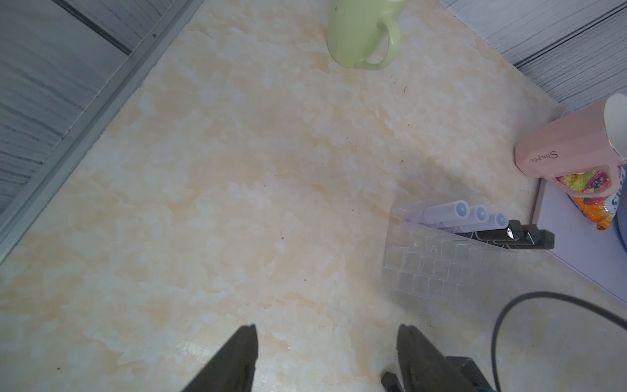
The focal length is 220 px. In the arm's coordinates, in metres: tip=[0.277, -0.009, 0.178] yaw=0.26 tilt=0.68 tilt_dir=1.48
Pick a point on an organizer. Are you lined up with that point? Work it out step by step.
Organizer: at (438, 272)
Going straight down, the gripper lands at: (282, 278)
Gap right in the image ≈ 0.211 m
Gap up in the image ≈ 0.002 m
Image right, in the arm's axes = (cos(yaw), sin(yaw)) = (cos(0.26), sin(0.26)) = (0.966, 0.257)
Image up, in the arm's axes = (-sin(yaw), cos(yaw)) = (-0.257, 0.966)
Move = gap right · image right + gap up · image up = 0.211 · (0.966, 0.257) + 0.002 · (-0.257, 0.966) = (0.203, 0.056) m
Goal = tip + move = (0.277, -0.009) + (0.203, 0.056) = (0.480, 0.047) m
Distance to move = √(0.203² + 0.056²) = 0.211 m
Lined up (within 0.02 m)? 0.211 ≥ 0.02, so no
